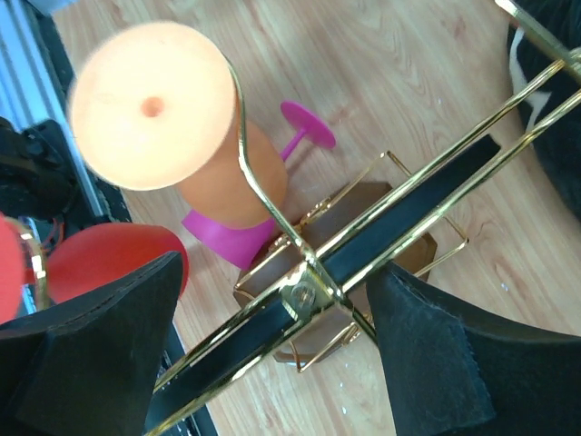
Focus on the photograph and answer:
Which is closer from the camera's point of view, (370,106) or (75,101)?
(75,101)

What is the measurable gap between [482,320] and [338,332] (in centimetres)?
32.4

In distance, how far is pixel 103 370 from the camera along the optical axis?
0.09 metres

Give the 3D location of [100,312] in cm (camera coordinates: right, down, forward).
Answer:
(-4.6, 2.4, 8.6)

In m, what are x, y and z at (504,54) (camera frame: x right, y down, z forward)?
(0.258, -0.192, 0.417)

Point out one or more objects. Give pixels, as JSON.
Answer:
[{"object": "pink glass", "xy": [308, 123]}, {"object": "orange glass", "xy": [155, 104]}]

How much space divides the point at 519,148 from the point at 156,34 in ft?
0.51

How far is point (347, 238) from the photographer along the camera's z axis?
4.64 inches

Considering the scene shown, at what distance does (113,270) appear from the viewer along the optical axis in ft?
0.78

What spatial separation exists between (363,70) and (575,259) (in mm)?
317

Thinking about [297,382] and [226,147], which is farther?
[297,382]

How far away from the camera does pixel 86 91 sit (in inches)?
6.05

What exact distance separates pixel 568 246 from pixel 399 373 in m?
0.38

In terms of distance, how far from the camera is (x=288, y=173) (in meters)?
0.42

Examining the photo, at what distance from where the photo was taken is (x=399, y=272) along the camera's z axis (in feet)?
0.39

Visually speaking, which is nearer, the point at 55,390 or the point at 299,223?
the point at 55,390

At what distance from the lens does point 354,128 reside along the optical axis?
0.42m

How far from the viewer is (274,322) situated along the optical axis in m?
0.12
